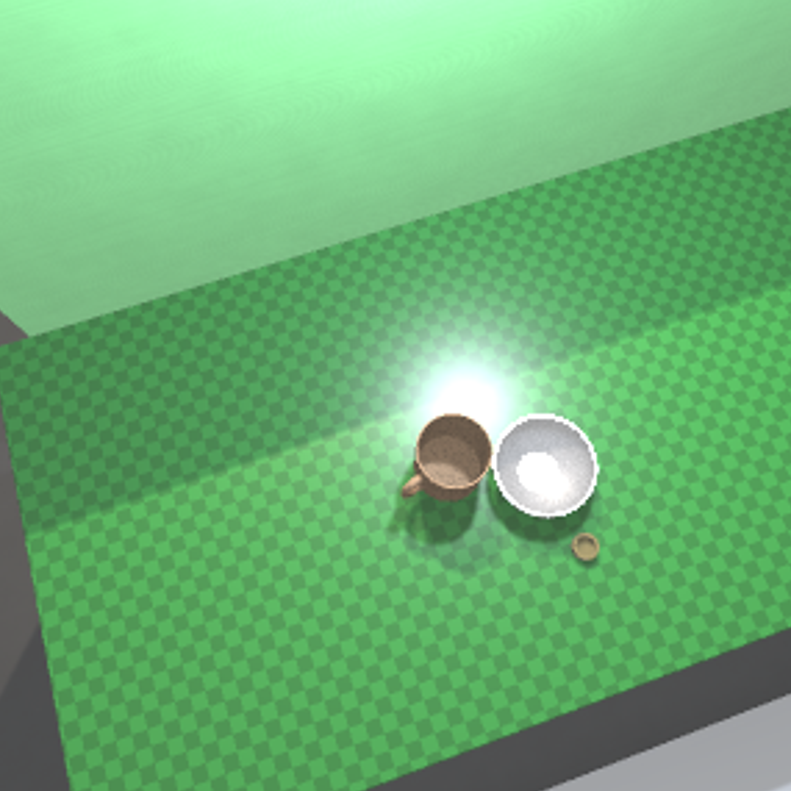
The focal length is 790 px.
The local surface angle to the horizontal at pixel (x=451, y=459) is 0°.
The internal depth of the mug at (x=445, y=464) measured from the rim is 95 millimetres.
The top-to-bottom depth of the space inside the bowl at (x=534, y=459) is 44 millimetres.
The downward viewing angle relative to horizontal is 72°.
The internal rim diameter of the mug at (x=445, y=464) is 87 millimetres.
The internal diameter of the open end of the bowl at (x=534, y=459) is 121 millimetres.
